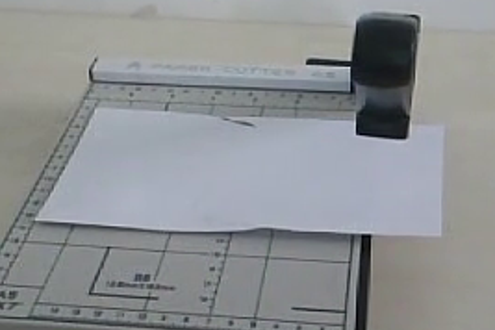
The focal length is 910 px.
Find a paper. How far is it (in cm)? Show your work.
Location: (162, 171)
Edge pixels: (68, 166), (442, 183)
Apparent span = √((442 - 68)² + (183 - 166)²) = 374 px
Actual span ≈ 20.0 cm
Distance = focal length · actual span / apparent span = 910 · 20.0 / 374 = 48.7 cm
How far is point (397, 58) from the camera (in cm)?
34.7
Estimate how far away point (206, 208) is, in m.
0.463
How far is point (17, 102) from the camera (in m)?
0.622
